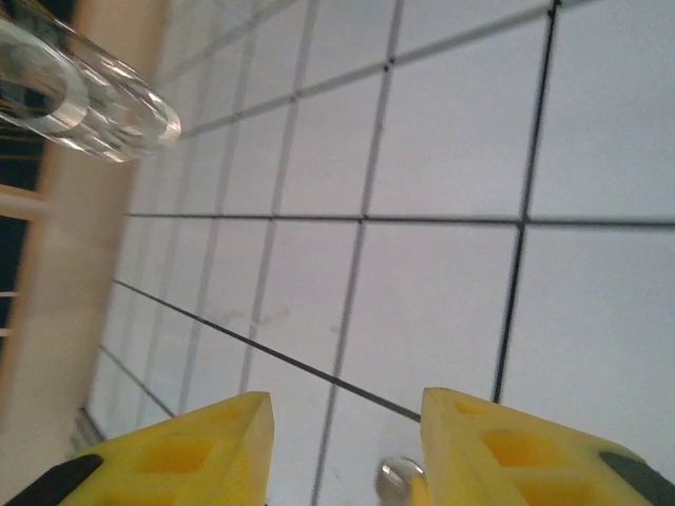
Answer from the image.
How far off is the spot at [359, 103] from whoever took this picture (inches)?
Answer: It's 10.9 in away.
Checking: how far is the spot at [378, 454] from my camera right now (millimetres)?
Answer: Estimated at 221 mm.
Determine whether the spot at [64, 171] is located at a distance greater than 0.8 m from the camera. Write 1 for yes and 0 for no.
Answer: 0
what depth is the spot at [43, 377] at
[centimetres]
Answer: Its depth is about 62.7 cm.
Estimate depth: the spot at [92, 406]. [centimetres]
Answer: I'd estimate 61.4 cm.
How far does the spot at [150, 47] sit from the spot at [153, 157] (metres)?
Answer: I get 0.242 m.
